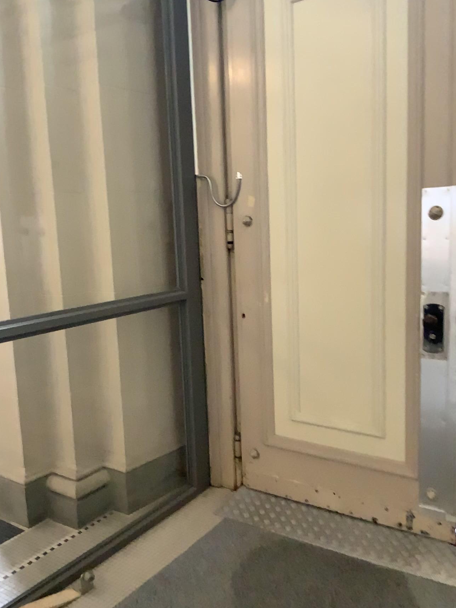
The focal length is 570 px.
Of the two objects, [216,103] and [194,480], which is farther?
[194,480]

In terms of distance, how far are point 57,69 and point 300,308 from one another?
1701 millimetres

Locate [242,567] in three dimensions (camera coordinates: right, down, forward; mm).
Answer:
(65, 1161, 2490)

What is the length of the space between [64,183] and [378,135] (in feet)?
5.08

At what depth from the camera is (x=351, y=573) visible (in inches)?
95.2

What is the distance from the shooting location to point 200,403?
126 inches

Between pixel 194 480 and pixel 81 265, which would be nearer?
pixel 81 265

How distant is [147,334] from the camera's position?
3099mm

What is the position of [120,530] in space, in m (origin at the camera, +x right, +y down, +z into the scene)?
(-0.54, 1.14, 2.83)

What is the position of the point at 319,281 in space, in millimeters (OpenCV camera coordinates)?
(449, -110, 2780)

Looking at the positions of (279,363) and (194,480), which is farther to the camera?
(194,480)

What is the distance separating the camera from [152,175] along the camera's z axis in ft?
10.2

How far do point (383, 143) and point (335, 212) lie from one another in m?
0.37

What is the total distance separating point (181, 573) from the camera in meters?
2.47

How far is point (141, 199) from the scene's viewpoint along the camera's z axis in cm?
303

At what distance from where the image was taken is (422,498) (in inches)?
103

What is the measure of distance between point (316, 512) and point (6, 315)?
188cm

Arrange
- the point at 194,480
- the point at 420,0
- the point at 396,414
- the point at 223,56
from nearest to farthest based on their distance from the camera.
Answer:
the point at 420,0
the point at 396,414
the point at 223,56
the point at 194,480

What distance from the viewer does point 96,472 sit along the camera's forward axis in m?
3.03

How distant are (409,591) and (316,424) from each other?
862 millimetres

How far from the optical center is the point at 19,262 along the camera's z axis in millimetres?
2898

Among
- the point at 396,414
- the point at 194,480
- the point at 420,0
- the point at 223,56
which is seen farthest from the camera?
the point at 194,480

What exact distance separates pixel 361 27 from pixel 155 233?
145 cm
